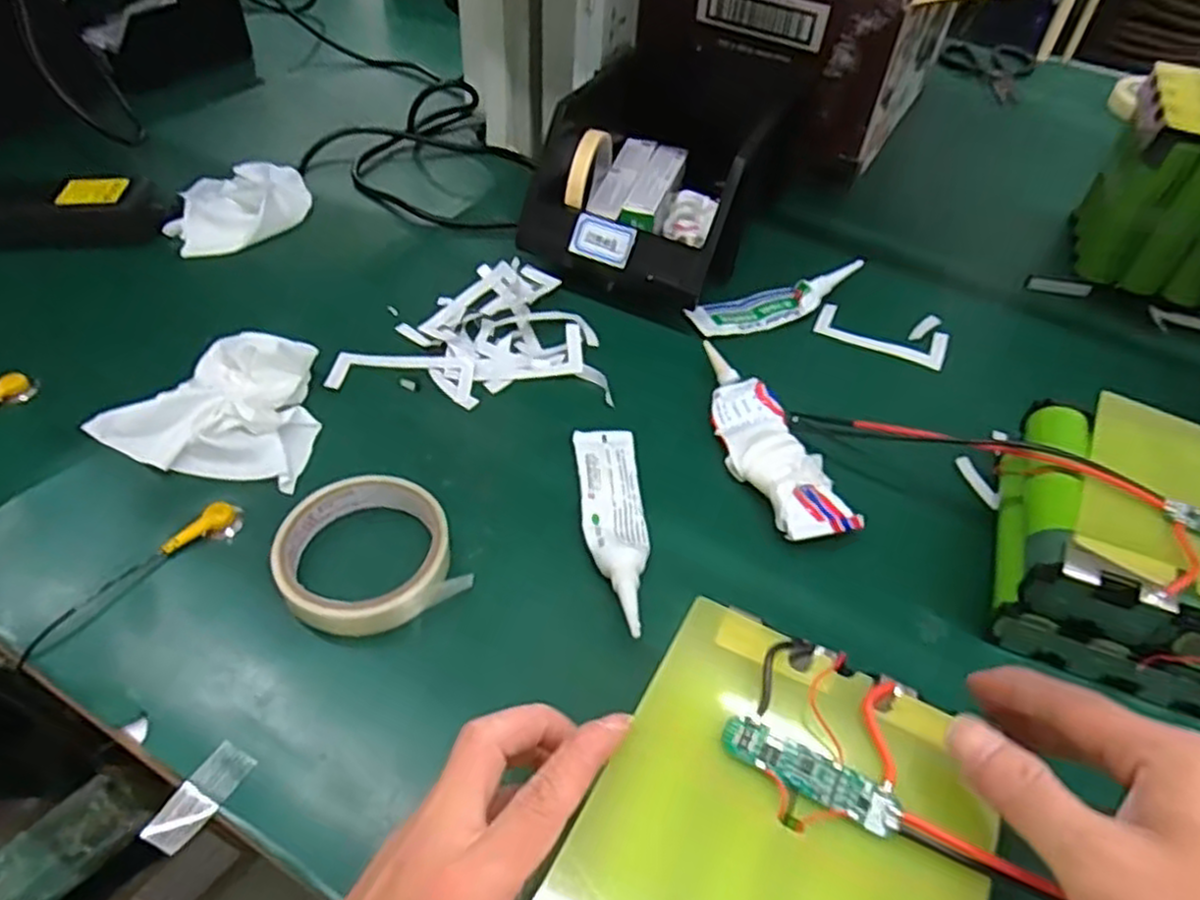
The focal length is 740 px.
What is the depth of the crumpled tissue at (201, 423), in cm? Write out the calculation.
Edge pixels: (83, 423), (306, 466)
Physical size ≈ 14.4 cm
Apparent size = √((306 − 83)² + (466 − 423)²) = 227 px
Distance from the camera = focal length × physical size / apparent size = 740 × 14.4 / 227 = 46.9 cm
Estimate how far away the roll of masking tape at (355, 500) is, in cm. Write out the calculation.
Edge pixels: (278, 592), (446, 517)
Physical size ≈ 10.2 cm
Apparent size = √((446 − 278)² + (592 − 517)²) = 184 px
Distance from the camera = focal length × physical size / apparent size = 740 × 10.2 / 184 = 41.0 cm
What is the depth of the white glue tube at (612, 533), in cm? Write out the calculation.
Edge pixels: (601, 430), (634, 638)
Physical size ≈ 12.5 cm
Apparent size = √((634 − 601)² + (638 − 430)²) = 211 px
Distance from the camera = focal length × physical size / apparent size = 740 × 12.5 / 211 = 43.8 cm
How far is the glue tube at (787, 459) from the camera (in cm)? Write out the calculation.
Edge pixels: (703, 343), (852, 532)
Physical size ≈ 15.8 cm
Apparent size = √((852 − 703)² + (532 − 343)²) = 241 px
Distance from the camera = focal length × physical size / apparent size = 740 × 15.8 / 241 = 48.5 cm
